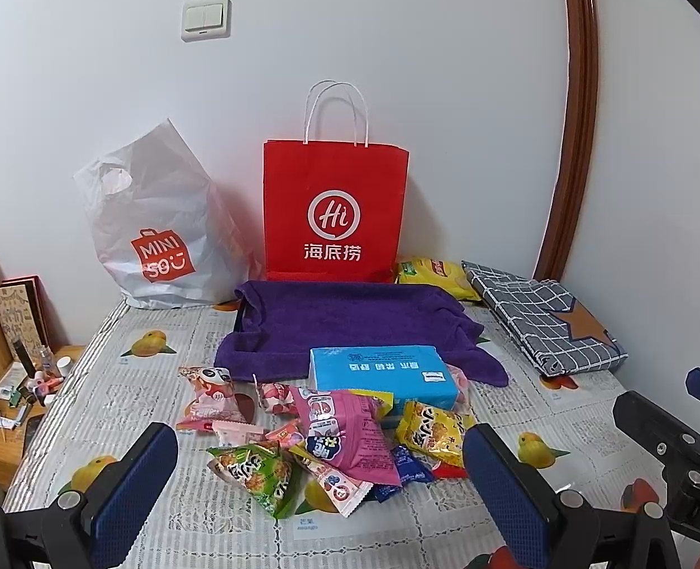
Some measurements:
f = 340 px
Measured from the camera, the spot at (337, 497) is 26.1 centimeters away.
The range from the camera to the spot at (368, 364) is 36.8 centimeters.
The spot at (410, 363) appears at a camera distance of 37.6 centimeters.
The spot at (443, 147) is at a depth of 65.2 centimeters.
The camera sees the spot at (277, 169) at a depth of 50.7 centimeters.
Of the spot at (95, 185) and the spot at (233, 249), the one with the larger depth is the spot at (233, 249).
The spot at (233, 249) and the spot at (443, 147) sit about 45.8 centimeters from each other.
